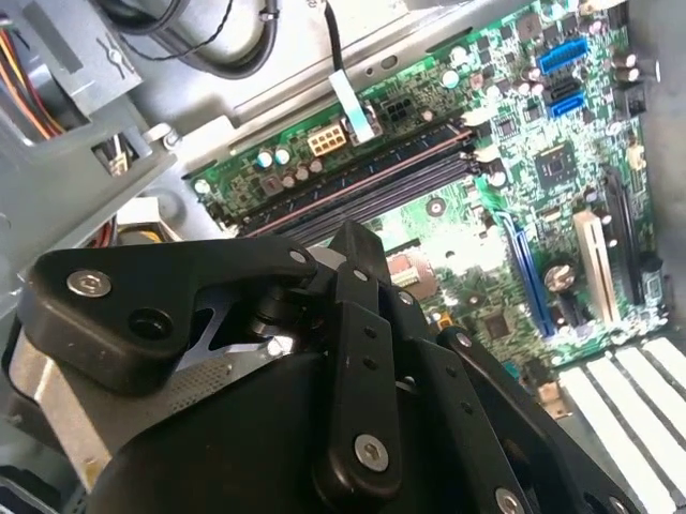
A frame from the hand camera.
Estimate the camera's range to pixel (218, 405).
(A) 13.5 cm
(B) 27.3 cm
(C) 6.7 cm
(C)
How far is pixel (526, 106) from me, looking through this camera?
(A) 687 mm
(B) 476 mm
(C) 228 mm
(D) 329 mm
(C)
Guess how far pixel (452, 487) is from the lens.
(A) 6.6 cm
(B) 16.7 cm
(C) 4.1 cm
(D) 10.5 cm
(A)
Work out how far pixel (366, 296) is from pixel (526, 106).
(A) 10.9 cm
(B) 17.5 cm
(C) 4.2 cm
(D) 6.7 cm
(B)
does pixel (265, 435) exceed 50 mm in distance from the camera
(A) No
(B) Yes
(B)
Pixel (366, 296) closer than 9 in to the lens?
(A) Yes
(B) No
(A)
